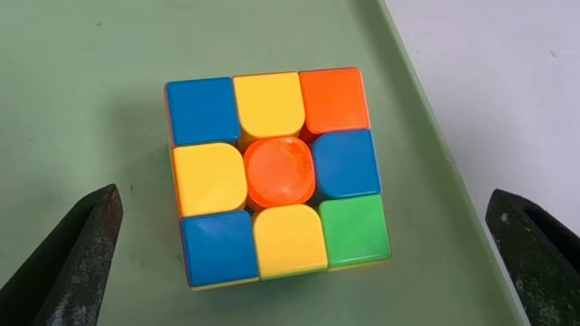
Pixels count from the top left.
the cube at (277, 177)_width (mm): 56
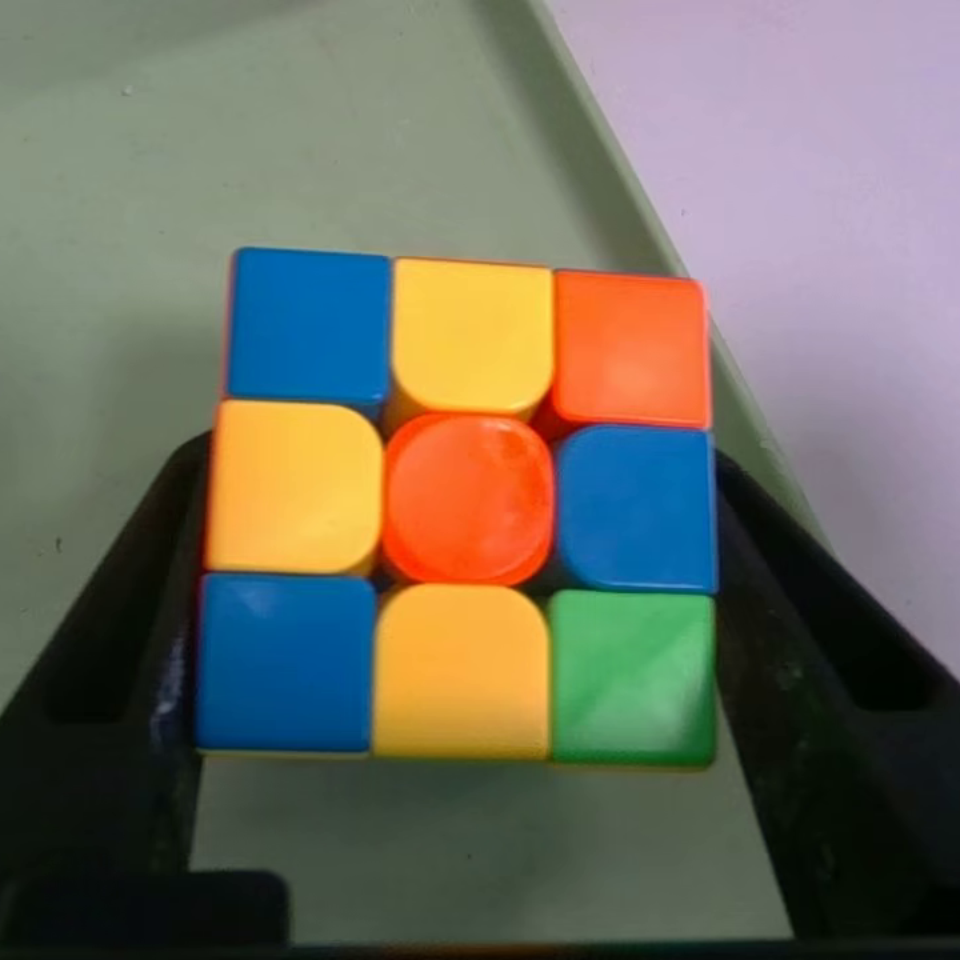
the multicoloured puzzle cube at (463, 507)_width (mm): 59
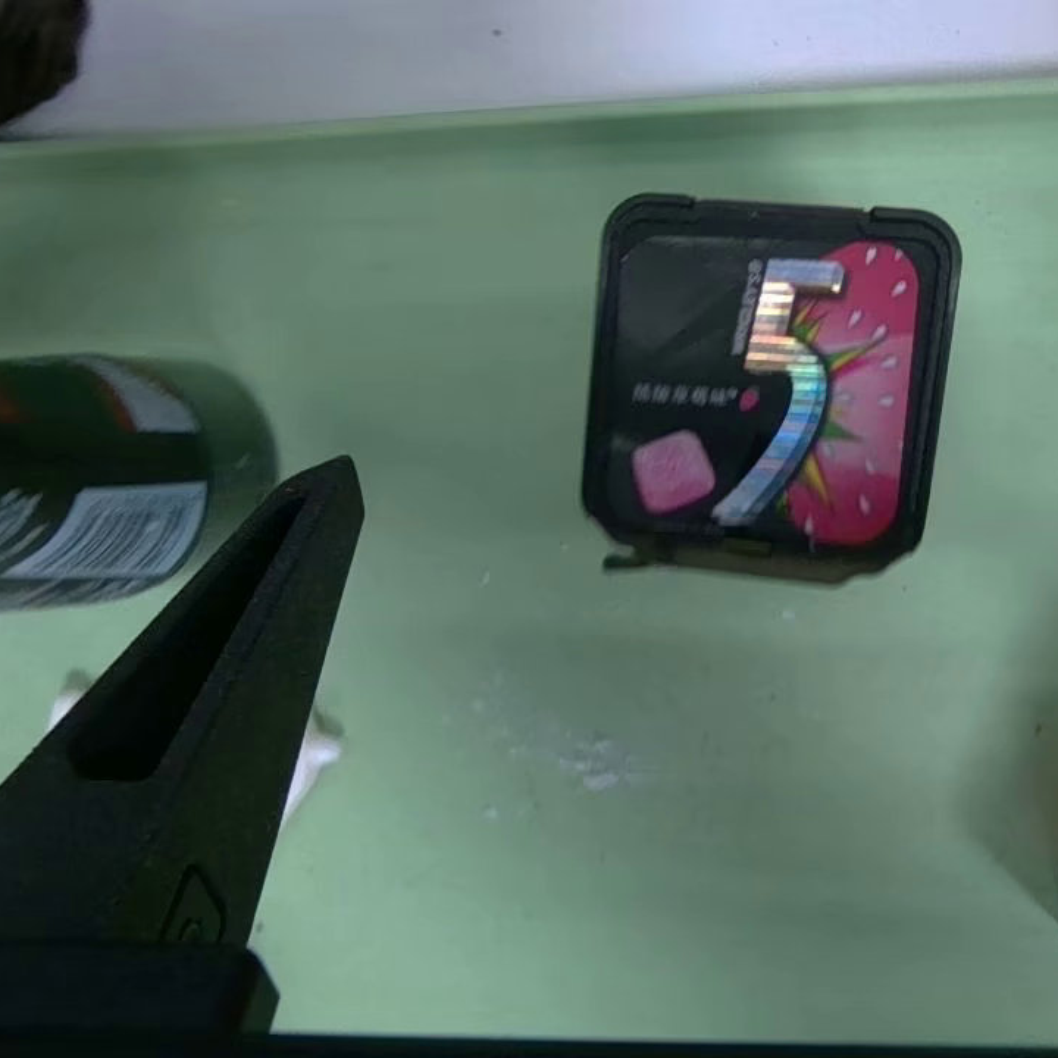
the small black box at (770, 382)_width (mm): 41
